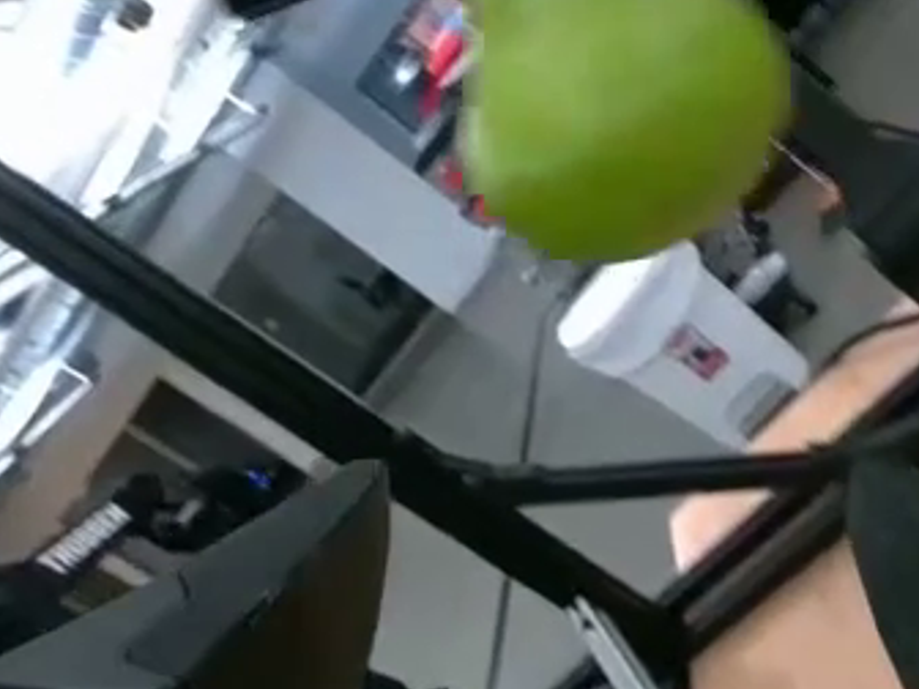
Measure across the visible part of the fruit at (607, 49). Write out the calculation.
Physical span ~ 5.8 cm
Opposite edges: (481, 55), (782, 43)
Span in pixels = sqrt((782 - 481)**2 + (55 - 43)**2) = 301 px
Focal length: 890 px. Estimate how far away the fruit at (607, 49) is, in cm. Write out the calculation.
Distance from the camera = focal length * physical span / span in pixels = 890 * 5.8 / 301 = 17.1 cm
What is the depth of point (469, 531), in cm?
64.1
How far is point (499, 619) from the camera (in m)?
3.05
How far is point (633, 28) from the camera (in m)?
0.16
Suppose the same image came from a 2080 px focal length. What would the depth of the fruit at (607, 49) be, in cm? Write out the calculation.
Distance from the camera = focal length * physical span / span in pixels = 2080 * 5.8 / 301 = 40.1 cm
